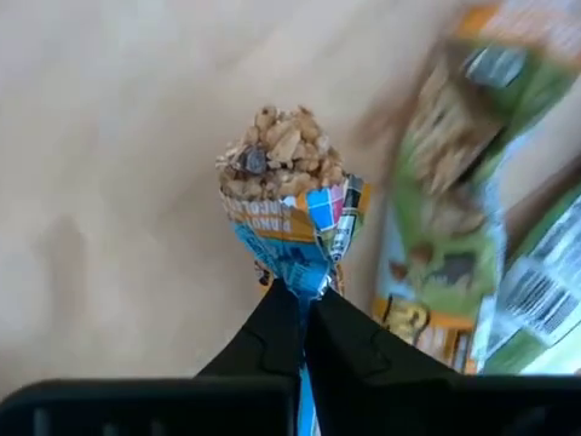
depth to the blue-wrapped granola bar at 287,194 (inches)	3.4
depth at the spot at 315,40 (inches)	4.4
the spot at 492,181 range from camera (inches)	4.6
the spot at 253,345 vs the spot at 208,120 nearer	spot at 253,345
sensor-to-spot at 91,326 distance (inches)	4.9
line length the blue-wrapped granola bar at 287,194 to the spot at 253,345 (inches)	1.3
the spot at 208,120–the spot at 91,326 distance (inches)	3.1
line length the spot at 315,40 to the spot at 492,181 (inches)	2.5
